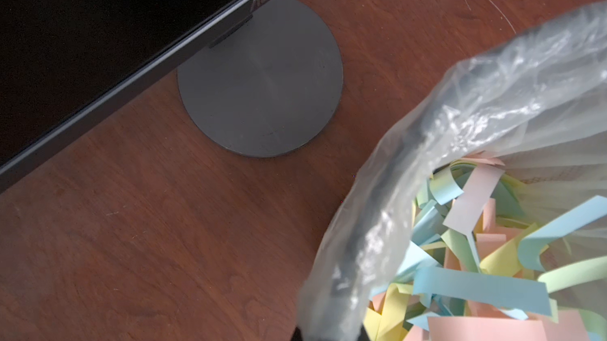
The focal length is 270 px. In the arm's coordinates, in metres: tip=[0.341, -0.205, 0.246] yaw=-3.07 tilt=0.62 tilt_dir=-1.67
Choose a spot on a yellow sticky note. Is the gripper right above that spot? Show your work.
Yellow sticky note: pixel (501, 262)
Going straight down, the gripper lands at: (334, 317)
Offset right in the image ≈ 0.124 m
Offset up in the image ≈ -0.001 m
Image right, in the arm's axes = (cos(yaw), sin(yaw)) = (cos(-3.07), sin(-3.07)) = (-0.997, -0.072)
Image up, in the arm's axes = (-sin(yaw), cos(yaw)) = (0.072, -0.997)
Move = offset right * image right + offset up * image up = 0.124 * (-0.997, -0.072) + (-0.001) * (0.072, -0.997) = (-0.124, -0.008) m
Target = tip + move = (0.341, -0.205) + (-0.124, -0.008) = (0.217, -0.213) m
Distance to move = sqrt((-0.124)^2 + (-0.008)^2) = 0.124 m
Lined up (within 0.02 m)? 0.124 >= 0.02, so no
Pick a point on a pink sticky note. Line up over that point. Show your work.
Pink sticky note: pixel (479, 338)
Going straight down, the gripper lands at: (334, 317)
Offset right in the image ≈ 0.089 m
Offset up in the image ≈ -0.033 m
Image right, in the arm's axes = (cos(yaw), sin(yaw)) = (cos(-3.07), sin(-3.07)) = (-0.997, -0.072)
Image up, in the arm's axes = (-sin(yaw), cos(yaw)) = (0.072, -0.997)
Move = offset right * image right + offset up * image up = 0.089 * (-0.997, -0.072) + (-0.033) * (0.072, -0.997) = (-0.091, 0.026) m
Target = tip + move = (0.341, -0.205) + (-0.091, 0.026) = (0.250, -0.179) m
Distance to move = sqrt((-0.091)^2 + 0.026^2) = 0.095 m
Already lined up (within 0.02 m)? 0.095 >= 0.02, so no
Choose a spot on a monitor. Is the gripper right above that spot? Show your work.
Monitor: pixel (87, 3)
Going straight down, the gripper lands at: (334, 317)
Offset right in the image ≈ -0.108 m
Offset up in the image ≈ 0.119 m
Image right, in the arm's axes = (cos(yaw), sin(yaw)) = (cos(-3.07), sin(-3.07)) = (-0.997, -0.072)
Image up, in the arm's axes = (-sin(yaw), cos(yaw)) = (0.072, -0.997)
Move = offset right * image right + offset up * image up = -0.108 * (-0.997, -0.072) + 0.119 * (0.072, -0.997) = (0.116, -0.111) m
Target = tip + move = (0.341, -0.205) + (0.116, -0.111) = (0.457, -0.316) m
Distance to move = sqrt(0.116^2 + (-0.111)^2) = 0.161 m
Lined up (within 0.02 m)? 0.161 >= 0.02, so no
